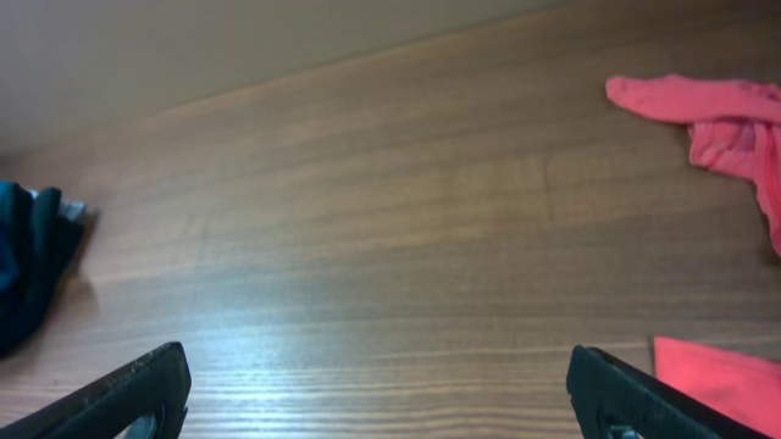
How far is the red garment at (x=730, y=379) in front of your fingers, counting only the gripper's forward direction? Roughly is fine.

0.14 m.

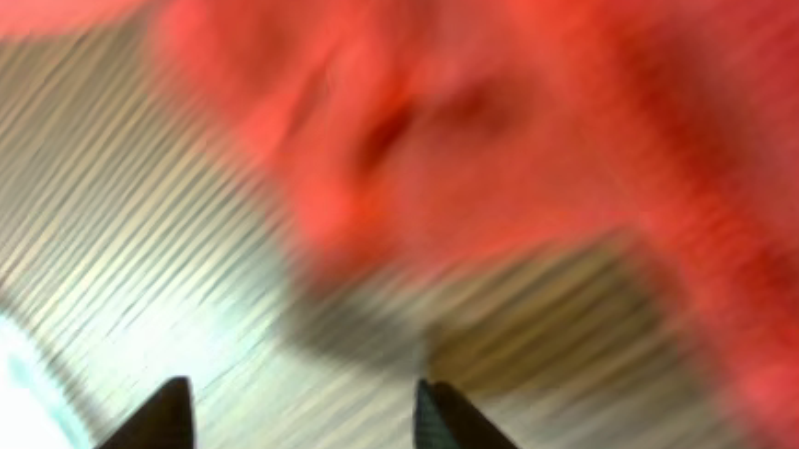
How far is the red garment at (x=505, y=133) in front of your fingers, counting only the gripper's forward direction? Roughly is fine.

0.01 m.

